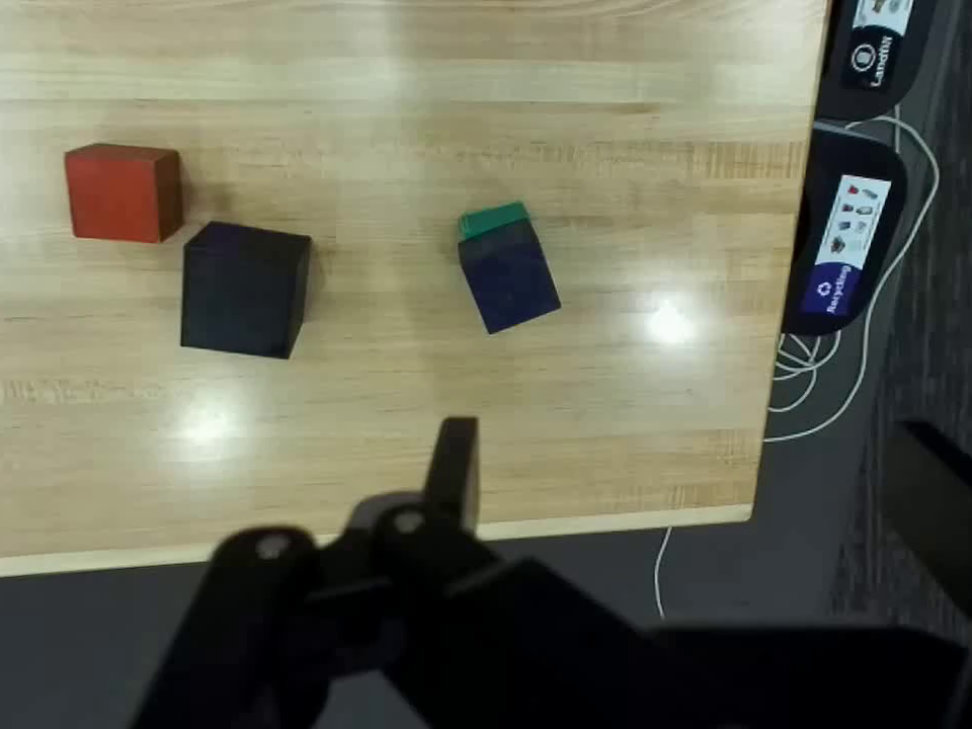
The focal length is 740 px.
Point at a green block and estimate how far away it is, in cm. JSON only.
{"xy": [490, 219], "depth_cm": 51.3}
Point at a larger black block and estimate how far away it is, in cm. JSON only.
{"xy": [243, 261], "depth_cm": 45.1}
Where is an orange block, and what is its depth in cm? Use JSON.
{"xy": [122, 178], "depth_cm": 43.7}
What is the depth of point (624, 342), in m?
0.583
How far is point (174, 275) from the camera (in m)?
0.513
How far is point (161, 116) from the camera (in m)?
0.473
